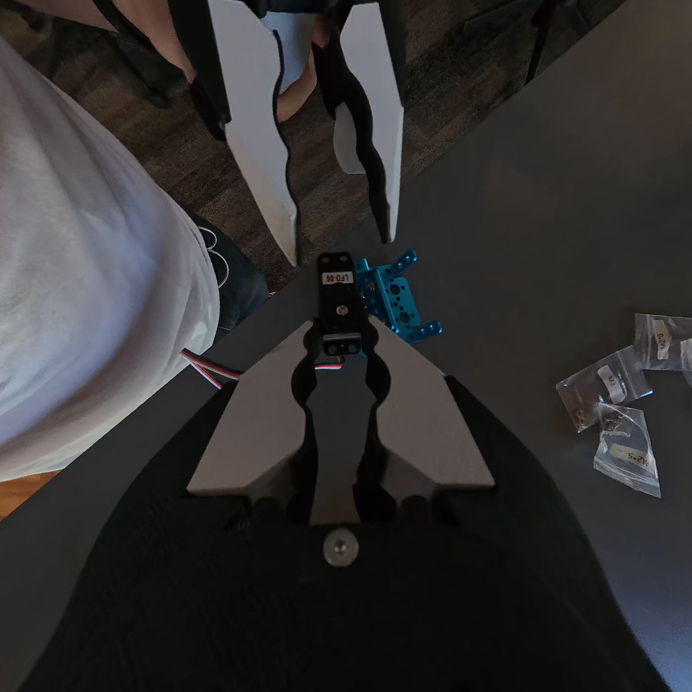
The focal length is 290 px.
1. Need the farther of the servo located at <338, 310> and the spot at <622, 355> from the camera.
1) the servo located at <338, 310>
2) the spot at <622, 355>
2
